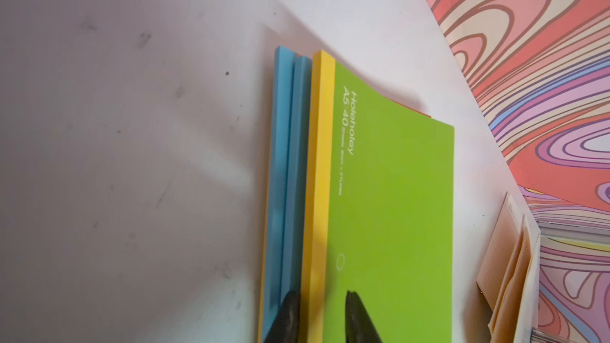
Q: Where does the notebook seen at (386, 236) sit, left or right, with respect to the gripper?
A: right
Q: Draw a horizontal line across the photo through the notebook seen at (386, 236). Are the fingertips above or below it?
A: below
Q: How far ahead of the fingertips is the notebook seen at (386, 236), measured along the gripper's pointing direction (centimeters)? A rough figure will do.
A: about 4 centimetres
